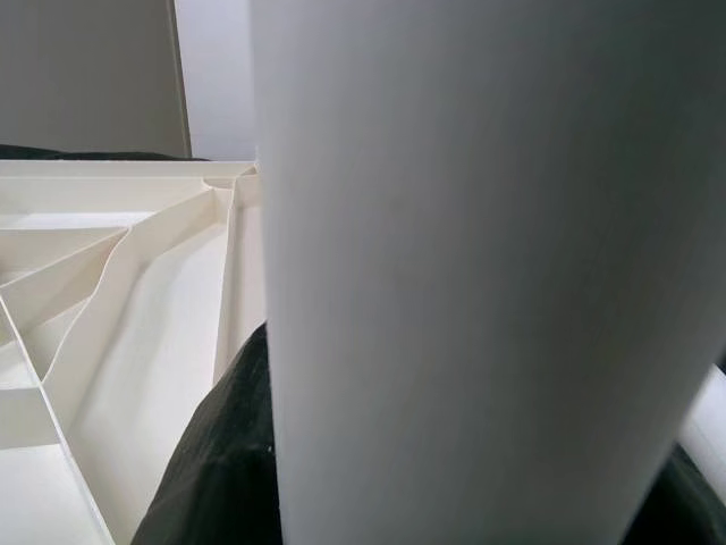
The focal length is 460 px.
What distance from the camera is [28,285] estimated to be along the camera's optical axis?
0.25 m

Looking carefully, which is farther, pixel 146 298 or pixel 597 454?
pixel 146 298

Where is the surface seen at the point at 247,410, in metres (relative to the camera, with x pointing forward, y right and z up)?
(0.066, -0.017, -0.021)

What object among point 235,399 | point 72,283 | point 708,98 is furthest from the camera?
point 72,283

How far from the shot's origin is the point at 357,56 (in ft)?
0.15

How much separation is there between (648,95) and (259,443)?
62mm

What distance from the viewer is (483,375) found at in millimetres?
55

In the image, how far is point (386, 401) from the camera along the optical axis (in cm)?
5.8

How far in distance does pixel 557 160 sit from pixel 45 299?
0.935 feet

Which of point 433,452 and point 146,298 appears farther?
point 146,298

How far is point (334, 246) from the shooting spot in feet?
0.17

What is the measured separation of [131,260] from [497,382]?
0.975 ft

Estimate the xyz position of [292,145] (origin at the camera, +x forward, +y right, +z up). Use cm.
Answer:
(5.2, -0.8, 1.4)

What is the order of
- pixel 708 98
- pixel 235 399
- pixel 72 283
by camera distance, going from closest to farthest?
pixel 708 98 < pixel 235 399 < pixel 72 283

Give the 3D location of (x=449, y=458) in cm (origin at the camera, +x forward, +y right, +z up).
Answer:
(6.0, 1.2, -2.5)

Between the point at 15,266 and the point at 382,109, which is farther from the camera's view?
the point at 15,266

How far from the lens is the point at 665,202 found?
47 millimetres

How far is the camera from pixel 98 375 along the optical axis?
0.661 ft

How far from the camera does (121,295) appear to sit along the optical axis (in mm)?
267

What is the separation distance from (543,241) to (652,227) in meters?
0.01

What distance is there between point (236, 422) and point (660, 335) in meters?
0.06

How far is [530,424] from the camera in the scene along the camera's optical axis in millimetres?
58
